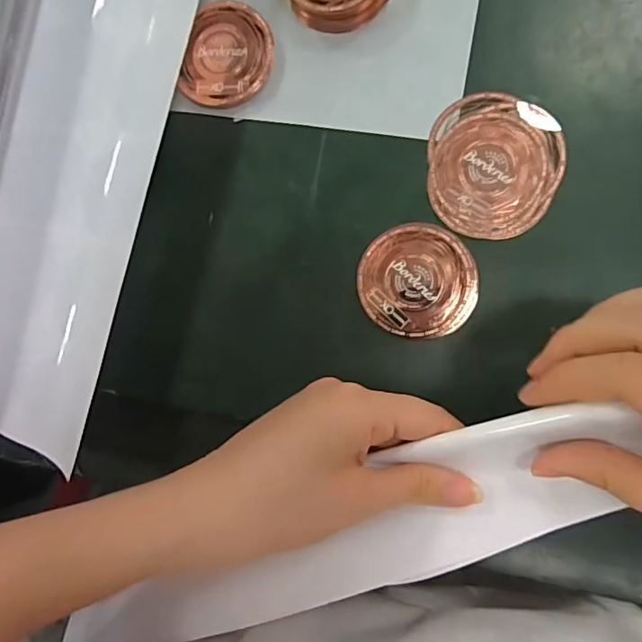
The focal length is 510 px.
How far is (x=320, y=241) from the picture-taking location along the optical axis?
0.289 m

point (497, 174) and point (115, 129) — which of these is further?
point (115, 129)

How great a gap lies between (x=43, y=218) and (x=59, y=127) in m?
0.056

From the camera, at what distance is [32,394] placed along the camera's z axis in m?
0.306

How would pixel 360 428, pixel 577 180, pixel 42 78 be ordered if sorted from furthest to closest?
pixel 42 78, pixel 577 180, pixel 360 428

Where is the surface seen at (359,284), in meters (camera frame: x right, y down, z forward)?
(0.021, -0.020, 0.284)

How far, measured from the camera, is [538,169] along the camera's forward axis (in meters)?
0.275

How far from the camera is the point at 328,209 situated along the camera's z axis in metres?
0.290

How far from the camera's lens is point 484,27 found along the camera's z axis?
0.283 meters

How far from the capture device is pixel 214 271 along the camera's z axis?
0.296m

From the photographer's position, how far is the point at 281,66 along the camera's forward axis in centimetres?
29.6

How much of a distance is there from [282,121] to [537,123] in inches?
5.53

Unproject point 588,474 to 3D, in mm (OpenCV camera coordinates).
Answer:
(103, 59, 196)

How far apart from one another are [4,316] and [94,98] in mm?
145

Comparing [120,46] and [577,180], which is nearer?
[577,180]

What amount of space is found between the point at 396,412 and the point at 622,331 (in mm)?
90

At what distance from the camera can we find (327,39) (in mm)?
294

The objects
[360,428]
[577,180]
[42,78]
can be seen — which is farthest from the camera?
[42,78]

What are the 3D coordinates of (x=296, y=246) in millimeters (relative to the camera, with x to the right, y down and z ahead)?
(-14, -42, 292)

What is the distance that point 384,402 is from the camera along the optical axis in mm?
213

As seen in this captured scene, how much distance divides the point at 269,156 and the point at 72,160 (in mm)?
123

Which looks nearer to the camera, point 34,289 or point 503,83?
point 503,83

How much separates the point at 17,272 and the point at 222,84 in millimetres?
169
